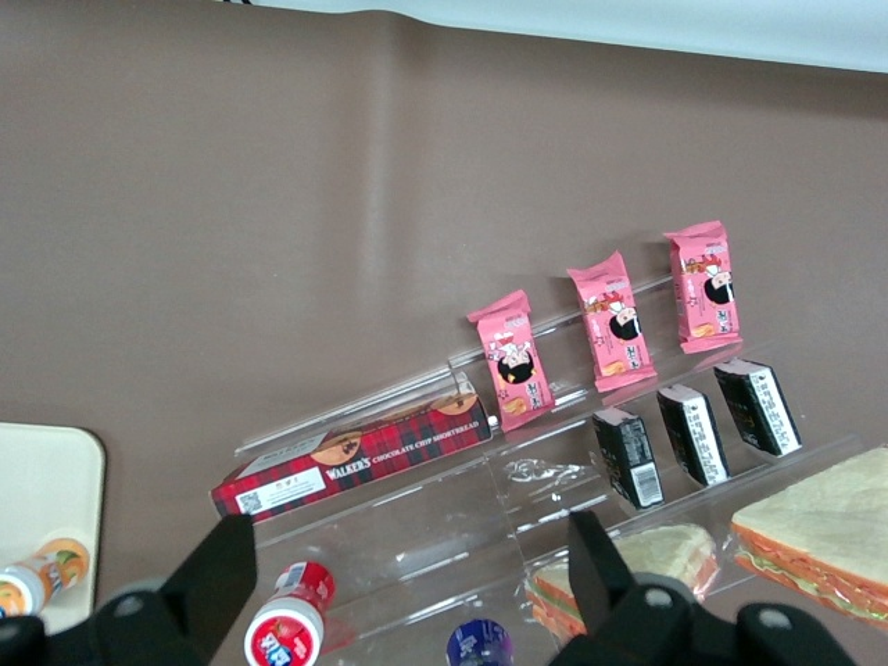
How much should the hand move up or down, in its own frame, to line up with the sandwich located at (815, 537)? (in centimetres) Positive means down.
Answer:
11.3
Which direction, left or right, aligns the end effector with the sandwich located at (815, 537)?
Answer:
right
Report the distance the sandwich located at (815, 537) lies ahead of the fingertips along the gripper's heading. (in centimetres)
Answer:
19.7
